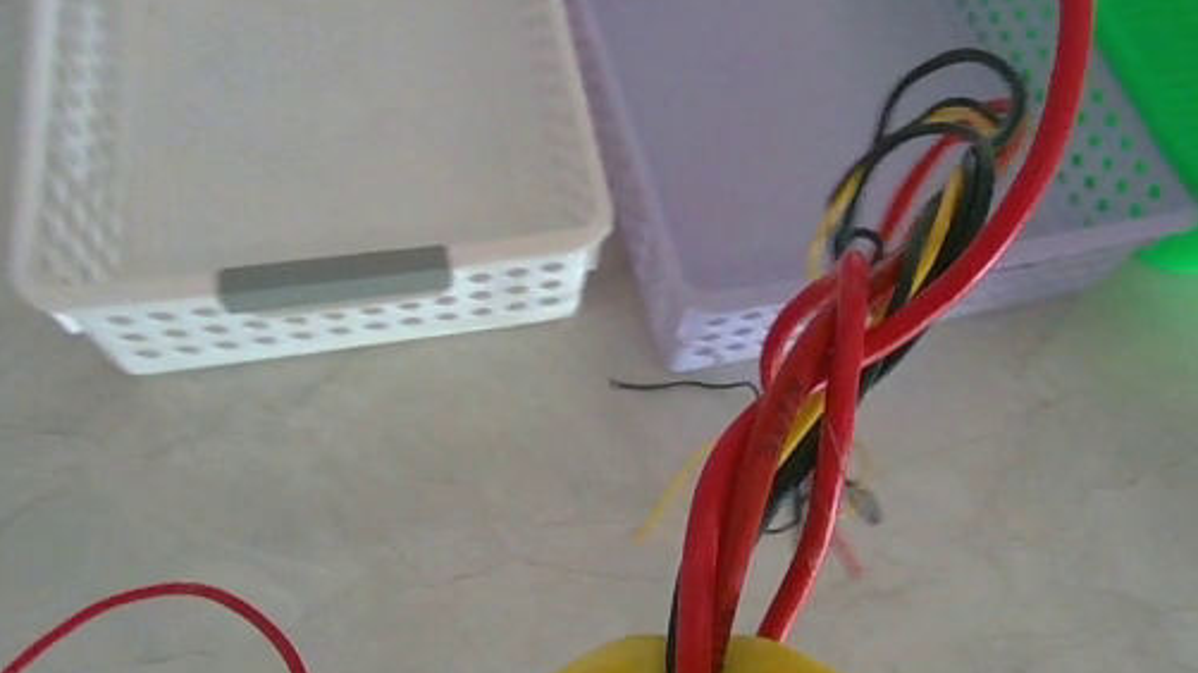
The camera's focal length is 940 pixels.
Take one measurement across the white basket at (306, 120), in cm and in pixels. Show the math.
Actual size ≈ 20.9 cm
Edges: (29, 70), (576, 70)
Apparent size = 576 - 29 = 547 px
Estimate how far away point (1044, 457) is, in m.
0.44
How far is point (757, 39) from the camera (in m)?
0.53
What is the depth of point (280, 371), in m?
0.40
